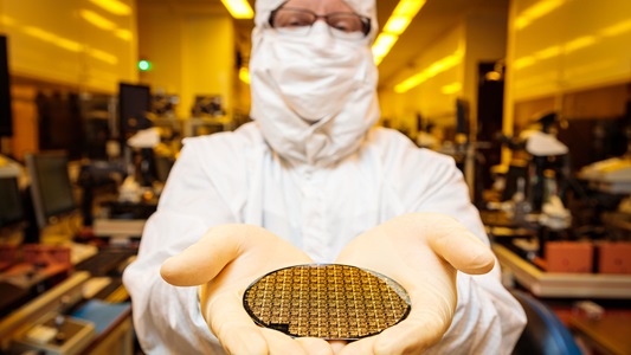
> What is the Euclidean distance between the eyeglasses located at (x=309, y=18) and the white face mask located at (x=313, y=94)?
Around 9.1 cm, point to point.
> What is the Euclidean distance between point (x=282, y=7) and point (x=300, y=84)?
Around 9.2 cm, point to point.
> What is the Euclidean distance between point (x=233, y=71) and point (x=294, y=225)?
Around 20.8 cm, point to point.
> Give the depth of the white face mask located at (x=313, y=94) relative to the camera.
Its depth is about 65.7 cm.
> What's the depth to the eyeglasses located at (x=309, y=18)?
I'd say 66.4 cm.
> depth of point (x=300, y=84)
66.3 cm, roughly.
